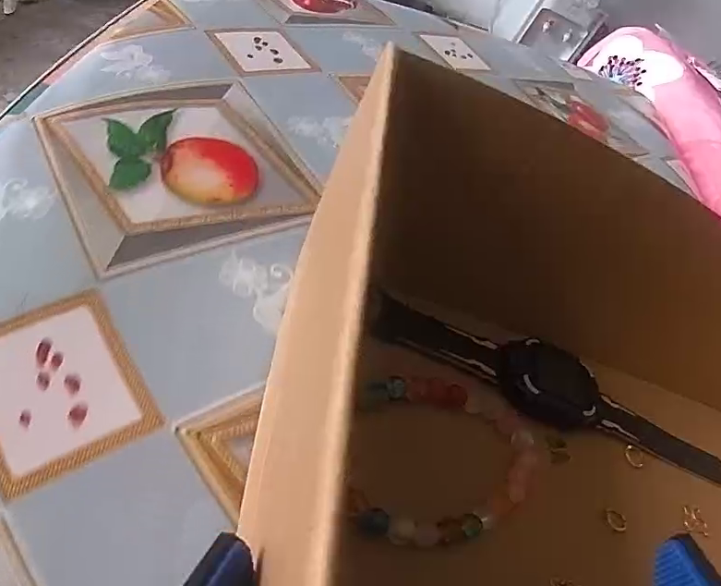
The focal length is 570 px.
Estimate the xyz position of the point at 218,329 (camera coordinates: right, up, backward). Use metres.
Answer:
(-0.060, -0.014, -0.234)

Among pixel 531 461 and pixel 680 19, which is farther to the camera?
pixel 680 19

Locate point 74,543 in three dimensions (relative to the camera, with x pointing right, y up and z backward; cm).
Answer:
(-10.0, -7.8, -16.1)

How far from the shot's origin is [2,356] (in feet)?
0.628

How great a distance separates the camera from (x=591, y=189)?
23.5 cm

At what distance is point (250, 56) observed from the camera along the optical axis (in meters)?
0.382

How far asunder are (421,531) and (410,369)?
0.251 feet

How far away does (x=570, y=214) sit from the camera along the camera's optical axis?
9.63 inches

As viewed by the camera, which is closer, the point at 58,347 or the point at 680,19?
the point at 58,347

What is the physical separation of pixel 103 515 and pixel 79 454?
0.080 ft

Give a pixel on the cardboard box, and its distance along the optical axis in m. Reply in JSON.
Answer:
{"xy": [542, 219], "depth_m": 0.248}

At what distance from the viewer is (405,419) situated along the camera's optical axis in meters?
0.236

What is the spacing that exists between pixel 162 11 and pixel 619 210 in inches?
14.49

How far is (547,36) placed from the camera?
1.833 meters

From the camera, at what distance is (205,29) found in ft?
1.280

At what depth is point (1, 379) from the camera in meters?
0.186

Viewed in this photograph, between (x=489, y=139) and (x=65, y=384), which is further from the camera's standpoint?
(x=489, y=139)

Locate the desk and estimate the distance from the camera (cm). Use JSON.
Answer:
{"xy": [62, 293], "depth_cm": 21.8}

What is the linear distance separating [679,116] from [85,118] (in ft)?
2.378
